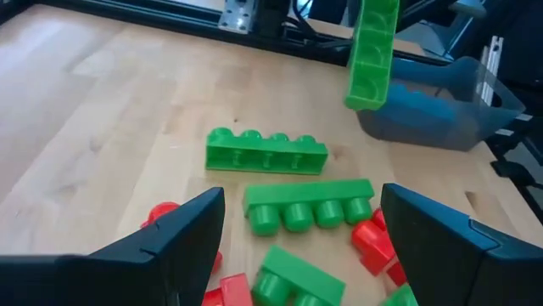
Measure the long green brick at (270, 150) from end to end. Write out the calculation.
Actual size ≈ 12.4 cm
Endpoints: (206, 147), (326, 154)
Size in the image = √((326 − 206)² + (154 − 147)²) = 120 px
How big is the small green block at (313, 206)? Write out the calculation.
Actual size ≈ 12.1 cm
Endpoints: (244, 210), (369, 204)
Size in the image = √((369 − 244)² + (210 − 204)²) = 125 px
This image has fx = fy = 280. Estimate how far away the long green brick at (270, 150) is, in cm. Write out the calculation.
Depth = focal length × actual size / size in the image = 280 × 12.4 / 120 = 28.9 cm
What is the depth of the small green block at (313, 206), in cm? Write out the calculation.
Depth = focal length × actual size / size in the image = 280 × 12.1 / 125 = 27.1 cm
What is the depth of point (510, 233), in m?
0.314
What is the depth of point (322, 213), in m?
0.255
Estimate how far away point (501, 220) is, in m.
0.324
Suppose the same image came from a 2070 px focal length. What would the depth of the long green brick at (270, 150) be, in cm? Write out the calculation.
Depth = focal length × actual size / size in the image = 2070 × 12.4 / 120 = 213.9 cm
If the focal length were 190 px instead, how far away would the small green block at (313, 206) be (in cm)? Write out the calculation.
Depth = focal length × actual size / size in the image = 190 × 12.1 / 125 = 18.4 cm
